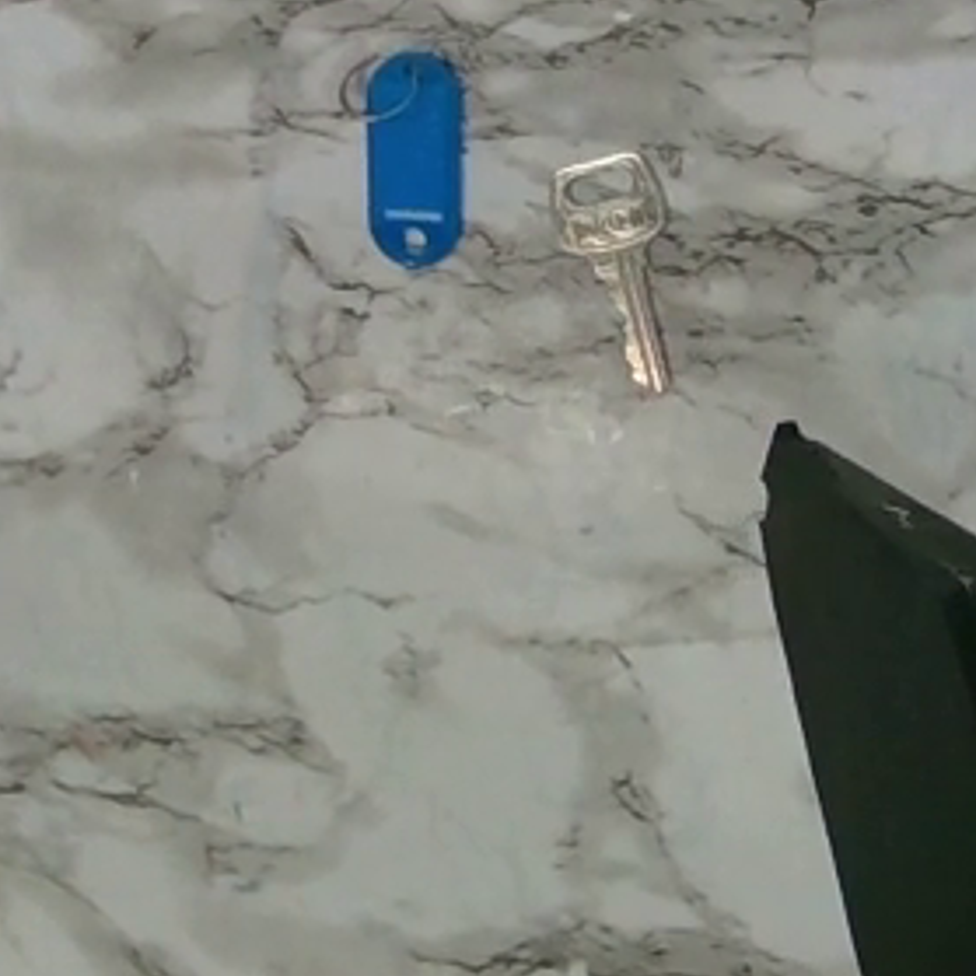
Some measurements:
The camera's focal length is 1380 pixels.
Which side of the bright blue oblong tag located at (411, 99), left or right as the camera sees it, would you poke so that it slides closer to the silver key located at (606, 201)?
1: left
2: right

1: left

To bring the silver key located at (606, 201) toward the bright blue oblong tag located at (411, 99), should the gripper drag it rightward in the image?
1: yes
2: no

2: no

